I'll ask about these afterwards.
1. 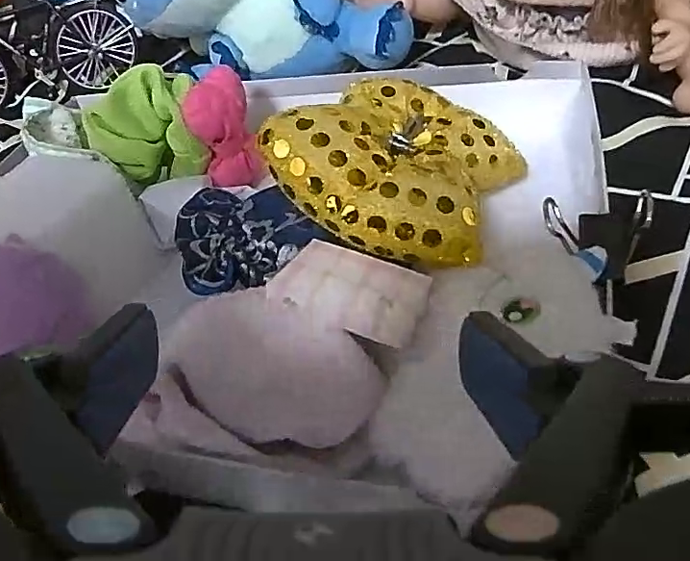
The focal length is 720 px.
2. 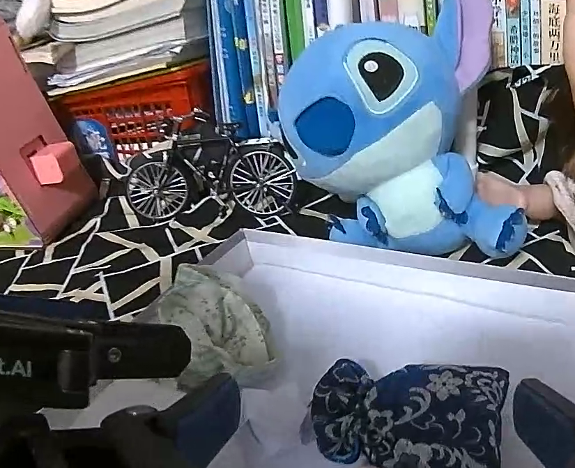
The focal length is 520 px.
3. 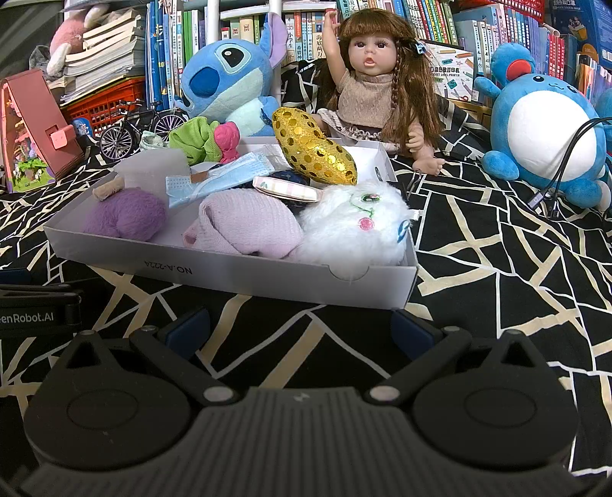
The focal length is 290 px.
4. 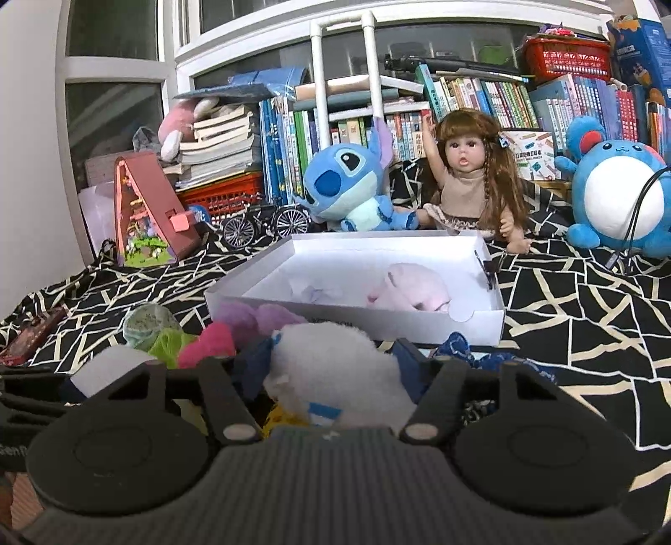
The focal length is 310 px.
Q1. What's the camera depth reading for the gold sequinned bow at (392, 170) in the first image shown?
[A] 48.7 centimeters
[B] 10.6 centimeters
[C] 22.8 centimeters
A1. [C] 22.8 centimeters

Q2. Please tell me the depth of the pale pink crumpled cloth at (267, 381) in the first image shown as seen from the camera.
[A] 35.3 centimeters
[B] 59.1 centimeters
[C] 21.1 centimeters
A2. [C] 21.1 centimeters

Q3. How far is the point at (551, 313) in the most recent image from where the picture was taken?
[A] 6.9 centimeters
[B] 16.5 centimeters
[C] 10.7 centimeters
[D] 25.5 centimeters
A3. [D] 25.5 centimeters

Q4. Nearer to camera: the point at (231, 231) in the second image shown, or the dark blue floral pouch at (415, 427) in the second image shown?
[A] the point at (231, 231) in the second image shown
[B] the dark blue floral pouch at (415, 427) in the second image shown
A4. [B] the dark blue floral pouch at (415, 427) in the second image shown

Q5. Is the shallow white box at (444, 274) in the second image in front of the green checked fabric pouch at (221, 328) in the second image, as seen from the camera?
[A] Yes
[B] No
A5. [B] No

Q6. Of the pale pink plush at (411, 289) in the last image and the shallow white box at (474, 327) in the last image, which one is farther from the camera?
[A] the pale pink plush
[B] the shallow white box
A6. [A] the pale pink plush

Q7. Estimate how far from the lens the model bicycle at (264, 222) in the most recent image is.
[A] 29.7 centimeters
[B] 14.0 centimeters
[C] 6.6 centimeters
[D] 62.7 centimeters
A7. [D] 62.7 centimeters

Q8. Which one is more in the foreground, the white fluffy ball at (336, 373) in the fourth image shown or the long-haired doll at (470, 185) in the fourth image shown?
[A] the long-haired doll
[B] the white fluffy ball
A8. [B] the white fluffy ball

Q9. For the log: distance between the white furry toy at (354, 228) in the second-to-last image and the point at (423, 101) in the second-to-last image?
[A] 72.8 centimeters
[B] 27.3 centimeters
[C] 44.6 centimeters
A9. [B] 27.3 centimeters

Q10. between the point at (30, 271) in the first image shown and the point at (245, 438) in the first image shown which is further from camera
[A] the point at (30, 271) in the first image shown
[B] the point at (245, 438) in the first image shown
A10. [A] the point at (30, 271) in the first image shown

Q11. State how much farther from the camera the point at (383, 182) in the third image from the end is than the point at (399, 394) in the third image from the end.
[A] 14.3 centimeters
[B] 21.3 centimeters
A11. [A] 14.3 centimeters

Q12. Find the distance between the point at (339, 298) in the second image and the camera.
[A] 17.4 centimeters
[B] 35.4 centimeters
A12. [B] 35.4 centimeters

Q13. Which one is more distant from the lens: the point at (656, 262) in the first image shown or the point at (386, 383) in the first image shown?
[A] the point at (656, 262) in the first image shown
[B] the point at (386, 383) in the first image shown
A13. [A] the point at (656, 262) in the first image shown

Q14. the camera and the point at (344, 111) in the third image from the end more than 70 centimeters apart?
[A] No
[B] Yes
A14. [A] No

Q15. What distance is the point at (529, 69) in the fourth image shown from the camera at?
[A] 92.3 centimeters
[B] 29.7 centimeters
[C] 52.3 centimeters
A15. [C] 52.3 centimeters

